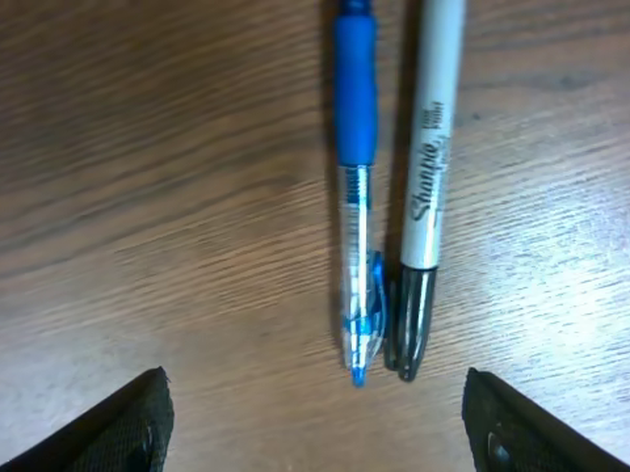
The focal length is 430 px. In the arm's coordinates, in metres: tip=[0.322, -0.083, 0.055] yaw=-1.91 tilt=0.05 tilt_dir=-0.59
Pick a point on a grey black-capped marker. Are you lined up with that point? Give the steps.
Grey black-capped marker: at (425, 156)
Going straight down, the gripper lands at: (319, 263)
Gap right in the picture ≈ 0.033 m
Gap up in the picture ≈ 0.041 m
Picture right, in the arm's axes = (cos(yaw), sin(yaw)) = (cos(-1.91), sin(-1.91)) = (-0.333, -0.943)
Picture up, in the arm's axes = (-sin(yaw), cos(yaw)) = (0.943, -0.333)
Move = gap right · picture right + gap up · picture up = 0.033 · (-0.333, -0.943) + 0.041 · (0.943, -0.333) = (0.028, -0.045) m
Target = tip + move = (0.322, -0.083) + (0.028, -0.045) = (0.350, -0.128) m
Distance to move = √(0.028² + (-0.045)²) = 0.053 m
Lined up (within 0.02 m)? 0.053 ≥ 0.02, so no
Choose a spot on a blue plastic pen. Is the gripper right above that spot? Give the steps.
Blue plastic pen: at (355, 184)
Going straight down, the gripper lands at: (319, 263)
Gap right in the picture ≈ 0.012 m
Gap up in the picture ≈ 0.032 m
Picture right, in the arm's axes = (cos(yaw), sin(yaw)) = (cos(-1.91), sin(-1.91)) = (-0.333, -0.943)
Picture up, in the arm's axes = (-sin(yaw), cos(yaw)) = (0.943, -0.333)
Move = gap right · picture right + gap up · picture up = 0.012 · (-0.333, -0.943) + 0.032 · (0.943, -0.333) = (0.026, -0.022) m
Target = tip + move = (0.322, -0.083) + (0.026, -0.022) = (0.348, -0.105) m
Distance to move = √(0.026² + (-0.022)²) = 0.034 m
Lined up (within 0.02 m)? 0.034 ≥ 0.02, so no
